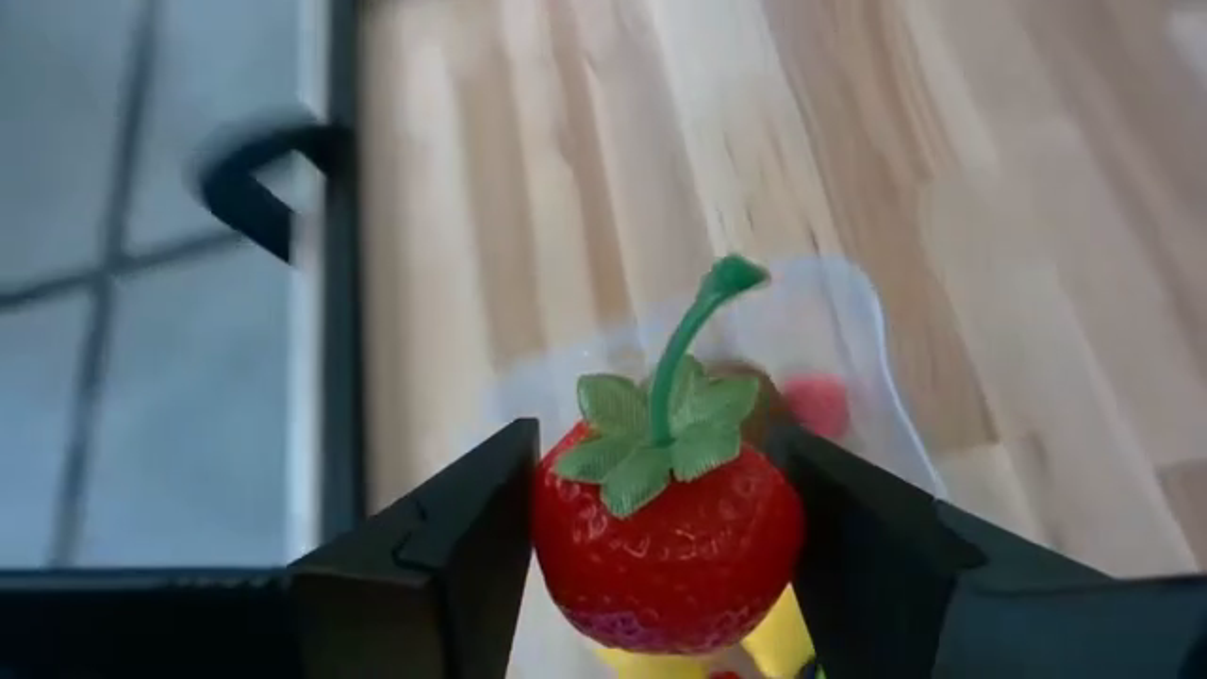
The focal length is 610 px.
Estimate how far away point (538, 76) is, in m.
0.359
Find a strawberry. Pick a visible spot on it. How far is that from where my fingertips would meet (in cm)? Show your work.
Where the fingertips would meet: at (665, 452), depth ≈ 11.0 cm
Strawberry: at (668, 512), depth ≈ 8.1 cm
Ahead = object depth − fingertip depth = 8.1 − 11.0 = -2.9 cm
Right of the fingertips ≈ -0.2 cm
Down from the fingertips ≈ 0.3 cm
Distance = √(ahead² + right² + down²) = √((-2.9)² + (-0.2)² + 0.3²) = 2.9 cm
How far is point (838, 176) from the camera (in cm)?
29.2
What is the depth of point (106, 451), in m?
1.448
